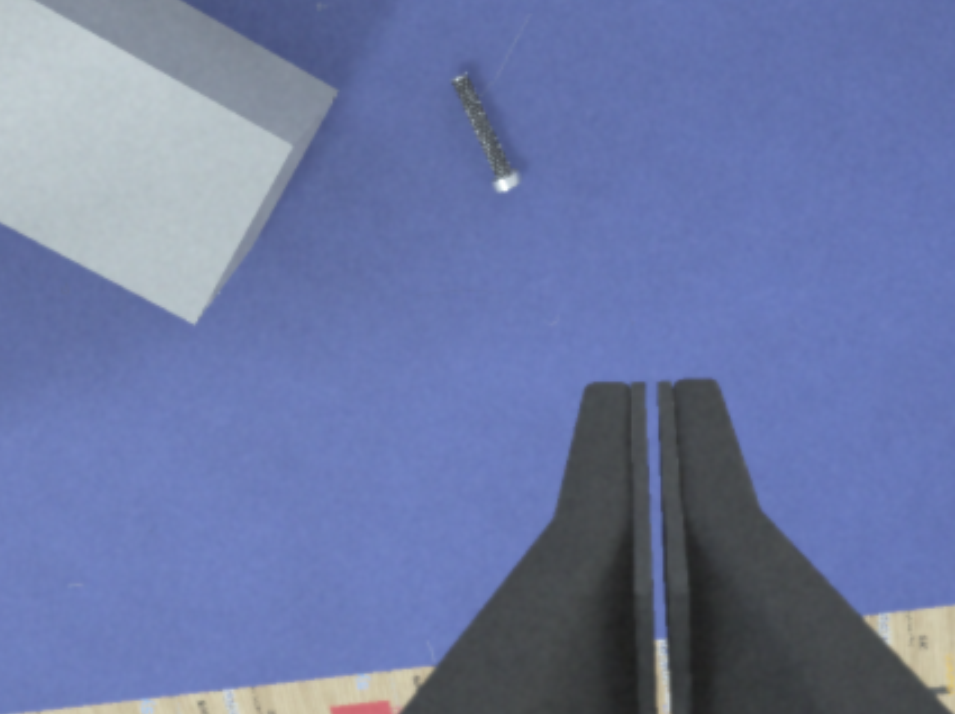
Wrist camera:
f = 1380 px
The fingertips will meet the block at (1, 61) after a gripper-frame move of 5.3 in left, 0.1 in up and 6.7 in forward.
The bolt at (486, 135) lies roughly 8.7 in from the fingertips.
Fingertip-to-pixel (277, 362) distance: 10.2 in.
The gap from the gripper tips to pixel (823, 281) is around 9.4 in.
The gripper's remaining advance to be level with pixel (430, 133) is 8.8 in.
